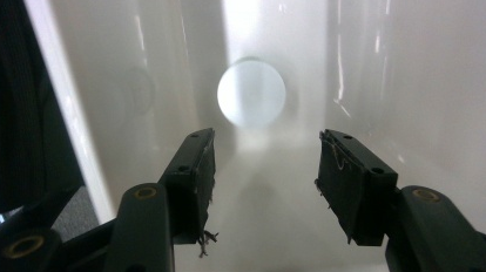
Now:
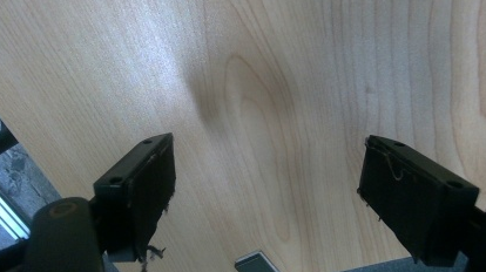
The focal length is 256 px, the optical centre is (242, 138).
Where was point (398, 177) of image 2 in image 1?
on the gripper
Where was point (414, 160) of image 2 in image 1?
on the gripper
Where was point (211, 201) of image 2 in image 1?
out of view
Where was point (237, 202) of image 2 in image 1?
out of view
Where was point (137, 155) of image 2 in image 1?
on the gripper
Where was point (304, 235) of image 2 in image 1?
out of view
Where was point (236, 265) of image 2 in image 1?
out of view
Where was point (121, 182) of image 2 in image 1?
on the gripper
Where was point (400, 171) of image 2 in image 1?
on the gripper
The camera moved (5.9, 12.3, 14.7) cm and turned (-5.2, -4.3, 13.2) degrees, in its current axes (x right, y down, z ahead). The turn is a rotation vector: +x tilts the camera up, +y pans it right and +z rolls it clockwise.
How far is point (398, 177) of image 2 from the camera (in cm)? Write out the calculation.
Match in image 1: it moves with the camera, so can't triangulate
Depth by eye ≈ 8.0 cm
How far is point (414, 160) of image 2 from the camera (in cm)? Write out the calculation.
Match in image 1: it moves with the camera, so can't triangulate
Depth by eye ≈ 7.8 cm
